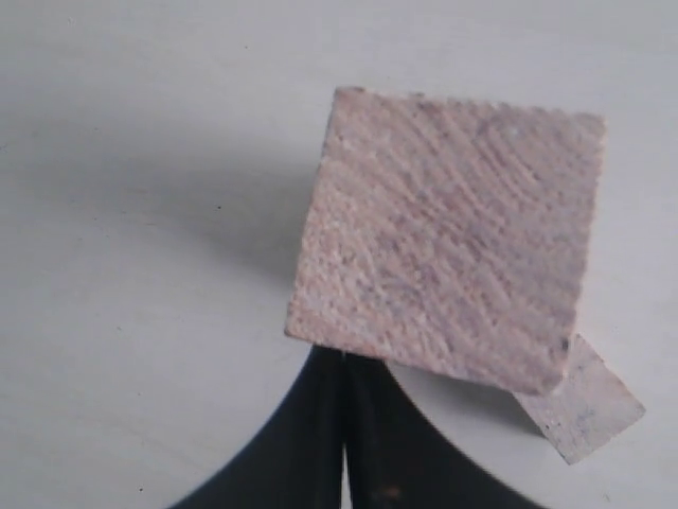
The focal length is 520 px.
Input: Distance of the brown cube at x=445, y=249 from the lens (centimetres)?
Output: 9.4 centimetres.
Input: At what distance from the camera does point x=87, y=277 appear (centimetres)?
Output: 32.9 centimetres.
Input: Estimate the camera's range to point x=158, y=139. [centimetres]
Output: 32.8 centimetres.
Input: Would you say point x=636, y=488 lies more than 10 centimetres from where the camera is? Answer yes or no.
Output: Yes.
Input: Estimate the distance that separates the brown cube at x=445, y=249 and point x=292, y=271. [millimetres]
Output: 210 millimetres.
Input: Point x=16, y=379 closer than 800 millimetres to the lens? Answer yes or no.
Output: Yes.
